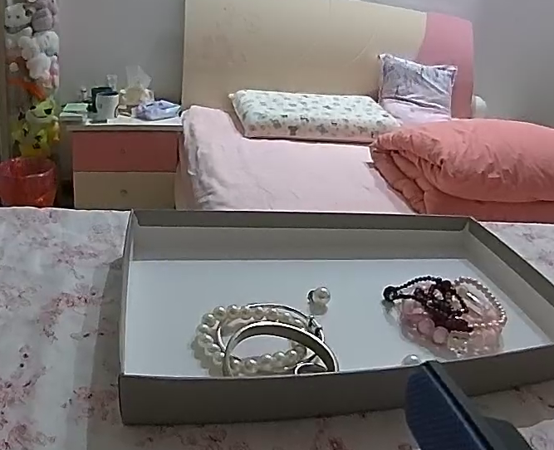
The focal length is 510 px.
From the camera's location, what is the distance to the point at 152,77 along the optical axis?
221.9 cm

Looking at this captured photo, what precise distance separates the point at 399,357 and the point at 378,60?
2245mm

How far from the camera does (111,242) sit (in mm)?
428

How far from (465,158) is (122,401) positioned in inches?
49.91

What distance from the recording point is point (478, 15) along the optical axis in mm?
2457

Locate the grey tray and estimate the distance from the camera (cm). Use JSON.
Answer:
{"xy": [328, 402], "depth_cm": 26.1}

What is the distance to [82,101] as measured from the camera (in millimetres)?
2158

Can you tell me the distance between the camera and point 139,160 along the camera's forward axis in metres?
2.004

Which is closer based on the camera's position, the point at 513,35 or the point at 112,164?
the point at 112,164

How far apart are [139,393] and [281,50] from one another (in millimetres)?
2188

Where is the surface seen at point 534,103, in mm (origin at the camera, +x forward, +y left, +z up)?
(2737, -1565, 707)

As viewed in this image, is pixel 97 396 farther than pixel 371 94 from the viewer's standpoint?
No

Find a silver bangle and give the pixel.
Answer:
(291, 339)

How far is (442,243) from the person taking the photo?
1.570ft

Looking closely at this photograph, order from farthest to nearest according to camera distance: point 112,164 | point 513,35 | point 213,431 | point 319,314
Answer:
point 513,35 > point 112,164 > point 319,314 > point 213,431

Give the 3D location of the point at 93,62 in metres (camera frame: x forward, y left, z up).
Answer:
(2.127, 0.810, 0.740)

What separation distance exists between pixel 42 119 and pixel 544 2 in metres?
2.774

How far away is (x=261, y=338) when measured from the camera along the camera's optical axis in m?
0.326

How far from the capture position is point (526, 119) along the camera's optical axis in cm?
276.3
